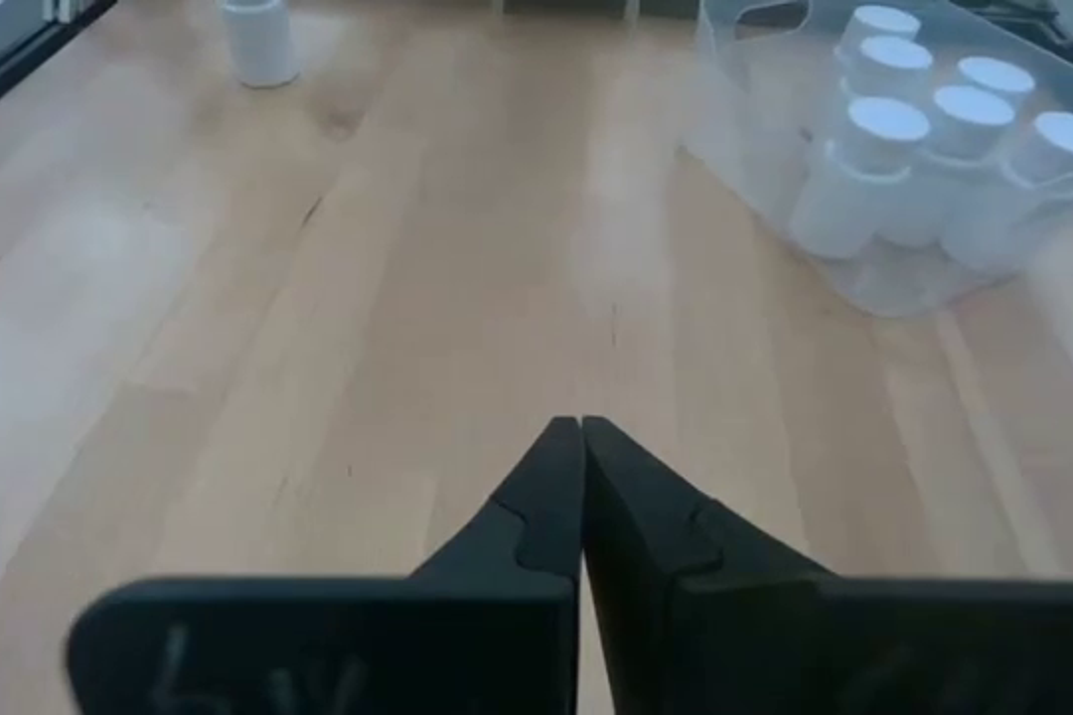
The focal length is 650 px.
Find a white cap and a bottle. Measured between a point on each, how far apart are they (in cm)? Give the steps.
White cap: pixel (1068, 142), depth: about 28.5 cm
Bottle: pixel (861, 169), depth: about 30.0 cm
Difference across the image: about 8.4 cm
Depth difference = 30.0 - 28.5 = 1.5 cm
Total distance = sqrt(difference across the image^2 + depth difference^2) = sqrt(8.4^2 + 1.5^2) = 8.5 cm
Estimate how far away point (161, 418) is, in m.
0.262
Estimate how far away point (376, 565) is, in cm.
22.8
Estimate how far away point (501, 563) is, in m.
0.062
